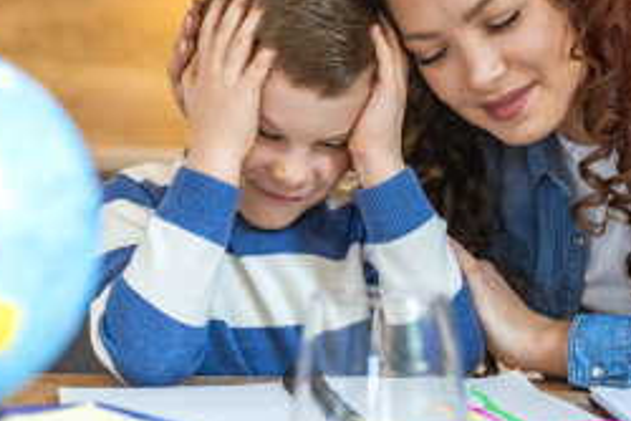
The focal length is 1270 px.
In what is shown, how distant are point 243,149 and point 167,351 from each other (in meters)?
0.22

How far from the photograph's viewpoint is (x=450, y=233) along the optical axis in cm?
163

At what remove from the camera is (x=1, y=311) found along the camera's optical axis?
0.54 metres

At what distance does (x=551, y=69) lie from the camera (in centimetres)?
140

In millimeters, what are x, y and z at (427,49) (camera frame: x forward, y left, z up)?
(1400, -124, 178)

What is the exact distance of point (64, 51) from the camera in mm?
3449

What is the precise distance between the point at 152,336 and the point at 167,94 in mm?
2258

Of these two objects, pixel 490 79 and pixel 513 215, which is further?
pixel 513 215

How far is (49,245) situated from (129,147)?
275 centimetres

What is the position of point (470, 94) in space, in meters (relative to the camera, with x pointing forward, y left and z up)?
(1.40, -0.17, 0.13)

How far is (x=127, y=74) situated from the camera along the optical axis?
3.44 metres

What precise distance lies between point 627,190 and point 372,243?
32 cm

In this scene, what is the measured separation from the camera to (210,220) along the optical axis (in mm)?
1259

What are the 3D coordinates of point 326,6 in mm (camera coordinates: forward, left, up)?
(1364, -12, 220)

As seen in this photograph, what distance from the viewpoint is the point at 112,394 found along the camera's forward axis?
1.04 meters

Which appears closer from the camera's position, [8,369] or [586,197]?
[8,369]

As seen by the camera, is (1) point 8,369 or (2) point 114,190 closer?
(1) point 8,369

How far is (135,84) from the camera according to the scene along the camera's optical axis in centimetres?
344

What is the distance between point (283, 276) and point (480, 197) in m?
0.30

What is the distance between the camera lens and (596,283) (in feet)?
5.04

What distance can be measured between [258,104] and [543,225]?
0.45 meters

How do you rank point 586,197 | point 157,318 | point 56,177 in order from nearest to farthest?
point 56,177 → point 157,318 → point 586,197

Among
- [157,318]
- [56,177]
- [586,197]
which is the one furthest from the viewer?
[586,197]
